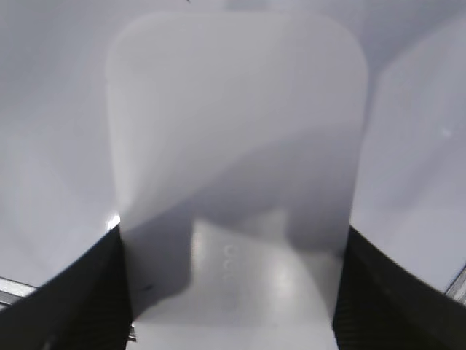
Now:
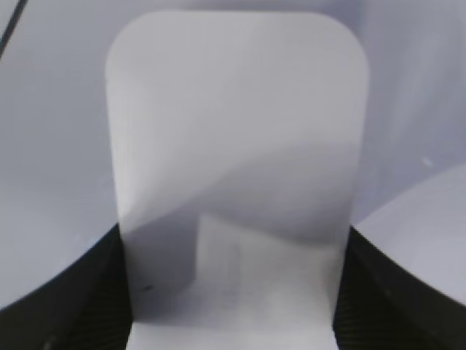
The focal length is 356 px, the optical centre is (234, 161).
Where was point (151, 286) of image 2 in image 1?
moved
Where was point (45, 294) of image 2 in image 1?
on the gripper
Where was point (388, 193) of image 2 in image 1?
out of view
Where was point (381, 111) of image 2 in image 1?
out of view
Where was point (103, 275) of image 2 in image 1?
on the gripper
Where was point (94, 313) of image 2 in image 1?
on the gripper
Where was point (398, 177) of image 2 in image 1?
out of view
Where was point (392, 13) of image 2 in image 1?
out of view
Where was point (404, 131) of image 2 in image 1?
out of view
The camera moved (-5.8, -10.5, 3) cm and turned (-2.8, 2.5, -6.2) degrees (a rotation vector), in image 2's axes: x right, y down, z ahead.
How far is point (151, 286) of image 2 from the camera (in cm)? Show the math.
In image 1: it moved, so can't triangulate
Depth ≈ 10.4 cm
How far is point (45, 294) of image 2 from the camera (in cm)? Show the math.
In image 1: it moves with the camera, so can't triangulate
Depth ≈ 7.5 cm
